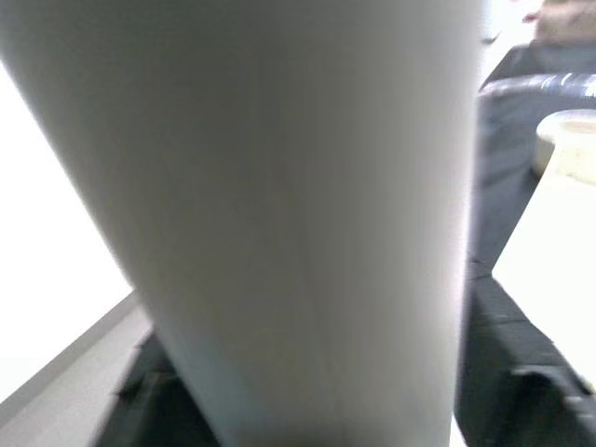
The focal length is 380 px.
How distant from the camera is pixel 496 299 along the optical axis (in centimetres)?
6.2

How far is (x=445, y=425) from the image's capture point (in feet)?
0.218

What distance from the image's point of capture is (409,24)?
0.144 feet

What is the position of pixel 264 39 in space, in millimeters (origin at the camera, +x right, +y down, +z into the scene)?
(-4, -20, 42)

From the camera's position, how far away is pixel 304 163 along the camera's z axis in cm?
4.6

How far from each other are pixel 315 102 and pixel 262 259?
0.83 inches

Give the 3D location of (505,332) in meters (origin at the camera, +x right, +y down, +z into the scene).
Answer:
(0.032, 0.018, 0.057)

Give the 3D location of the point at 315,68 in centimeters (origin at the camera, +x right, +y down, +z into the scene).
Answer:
(0.2, -1.7, 4.3)

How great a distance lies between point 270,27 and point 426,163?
0.025 meters

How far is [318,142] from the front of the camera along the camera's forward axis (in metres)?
0.046

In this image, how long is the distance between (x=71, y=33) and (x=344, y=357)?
5.5 centimetres

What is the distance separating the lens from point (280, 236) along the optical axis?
4.9cm

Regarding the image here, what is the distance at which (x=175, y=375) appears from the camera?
61mm

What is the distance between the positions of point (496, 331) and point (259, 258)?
3.8 centimetres

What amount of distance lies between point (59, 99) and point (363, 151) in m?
0.038

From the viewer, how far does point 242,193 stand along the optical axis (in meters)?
0.047

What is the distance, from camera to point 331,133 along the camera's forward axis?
45 mm

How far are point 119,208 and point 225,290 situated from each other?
1.8 centimetres
